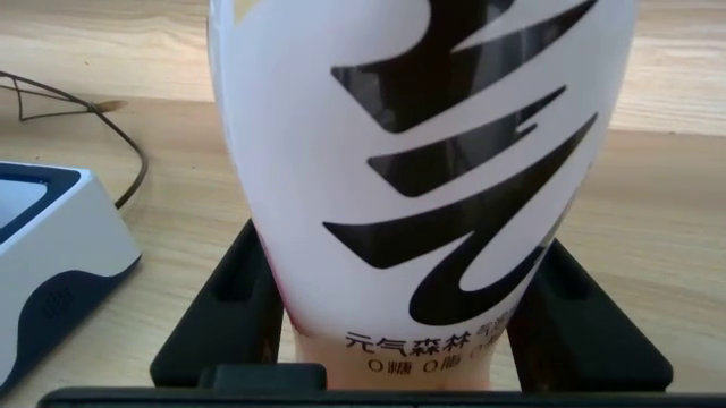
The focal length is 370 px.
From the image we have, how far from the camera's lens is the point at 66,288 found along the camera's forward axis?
0.616ft

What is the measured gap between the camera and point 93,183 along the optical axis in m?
0.198

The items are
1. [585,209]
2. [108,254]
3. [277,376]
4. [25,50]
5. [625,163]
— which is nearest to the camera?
[277,376]

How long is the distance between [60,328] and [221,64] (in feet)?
0.675

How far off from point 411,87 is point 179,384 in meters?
0.063

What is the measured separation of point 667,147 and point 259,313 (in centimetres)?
39.6

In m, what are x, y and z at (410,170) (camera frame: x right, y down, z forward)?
(0.007, -0.005, 0.053)

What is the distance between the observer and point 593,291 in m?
0.084

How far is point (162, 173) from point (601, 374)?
0.360m

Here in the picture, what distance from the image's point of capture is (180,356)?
69mm

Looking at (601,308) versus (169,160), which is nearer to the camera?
(601,308)

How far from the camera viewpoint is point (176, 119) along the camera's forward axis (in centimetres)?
44.5

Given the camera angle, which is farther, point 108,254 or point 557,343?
point 108,254

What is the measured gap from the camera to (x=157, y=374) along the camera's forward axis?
66mm

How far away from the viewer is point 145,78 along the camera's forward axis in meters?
0.498

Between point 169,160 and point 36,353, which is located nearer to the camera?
point 36,353

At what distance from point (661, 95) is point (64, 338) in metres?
0.486

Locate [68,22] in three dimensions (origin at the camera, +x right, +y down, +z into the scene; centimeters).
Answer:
(-38.2, -24.0, 47.9)

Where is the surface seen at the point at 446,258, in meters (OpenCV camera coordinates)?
(0.014, 0.009, 0.063)

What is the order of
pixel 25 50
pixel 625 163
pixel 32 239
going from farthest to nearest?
pixel 25 50 → pixel 625 163 → pixel 32 239

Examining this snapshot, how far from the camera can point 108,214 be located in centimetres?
20.8

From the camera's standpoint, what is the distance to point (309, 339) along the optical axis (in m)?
0.085

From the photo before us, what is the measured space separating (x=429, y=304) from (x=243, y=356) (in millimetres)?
37
